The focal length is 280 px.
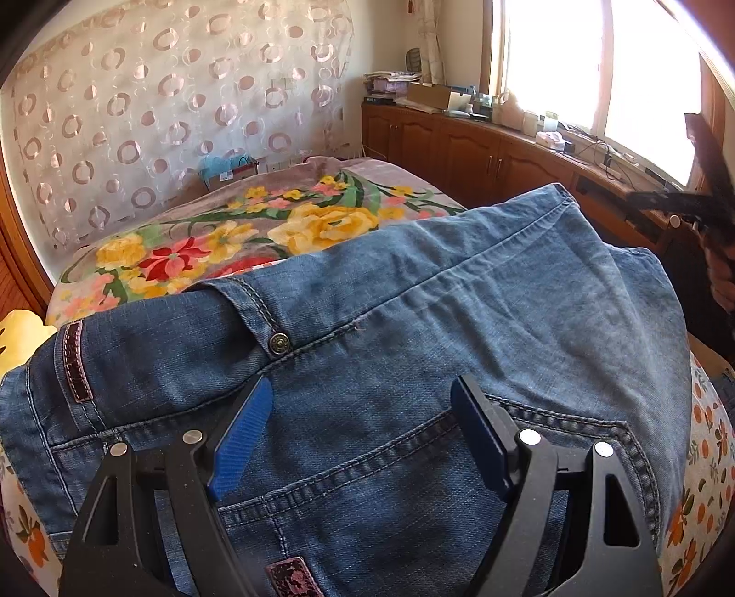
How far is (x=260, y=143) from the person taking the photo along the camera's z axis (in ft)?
4.800

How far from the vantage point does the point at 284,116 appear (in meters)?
1.414

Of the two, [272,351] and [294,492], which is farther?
[272,351]

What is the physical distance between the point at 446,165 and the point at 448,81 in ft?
2.369

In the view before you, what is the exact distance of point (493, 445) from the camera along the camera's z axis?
71 mm

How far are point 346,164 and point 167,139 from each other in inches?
42.54

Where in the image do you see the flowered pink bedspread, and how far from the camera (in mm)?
(284,216), 792 mm

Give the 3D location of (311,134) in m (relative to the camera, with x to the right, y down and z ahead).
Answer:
(-0.319, -1.134, 1.570)

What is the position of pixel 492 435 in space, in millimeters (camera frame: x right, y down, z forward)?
(40, 38, 74)

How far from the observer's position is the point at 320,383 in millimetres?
123

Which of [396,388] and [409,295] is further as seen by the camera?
[409,295]

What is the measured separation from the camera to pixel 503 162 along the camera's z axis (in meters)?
1.095

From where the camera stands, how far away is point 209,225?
2.526ft

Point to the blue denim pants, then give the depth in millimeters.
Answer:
(390, 322), 140 millimeters

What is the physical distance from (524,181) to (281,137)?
1407 millimetres

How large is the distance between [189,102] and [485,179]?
1671 mm

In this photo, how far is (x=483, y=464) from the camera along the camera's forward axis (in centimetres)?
7.5

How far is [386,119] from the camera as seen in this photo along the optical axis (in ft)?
5.091
